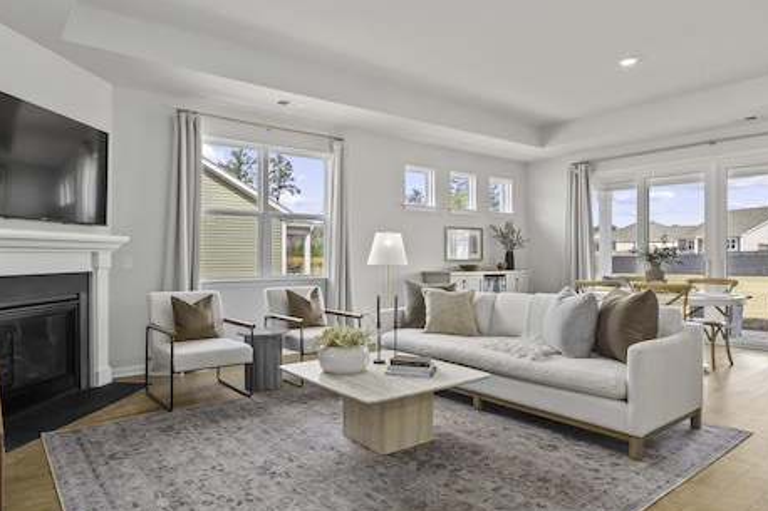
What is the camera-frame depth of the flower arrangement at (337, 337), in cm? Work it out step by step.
Opposite edges: (314, 342), (368, 337)
True size across the view ≈ 31.0 cm
Size in the image = √((368 - 314)² + (342 - 337)²) = 54 px
Focal length ≈ 520 px
Distance = focal length × true size / size in the image = 520 × 31.0 / 54 = 298.5 cm
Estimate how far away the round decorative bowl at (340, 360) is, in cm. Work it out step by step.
Opposite edges: (318, 361), (369, 359)
True size across the view ≈ 28.7 cm
Size in the image = √((369 - 318)² + (361 - 359)²) = 51 px
Distance = focal length × true size / size in the image = 520 × 28.7 / 51 = 292.6 cm
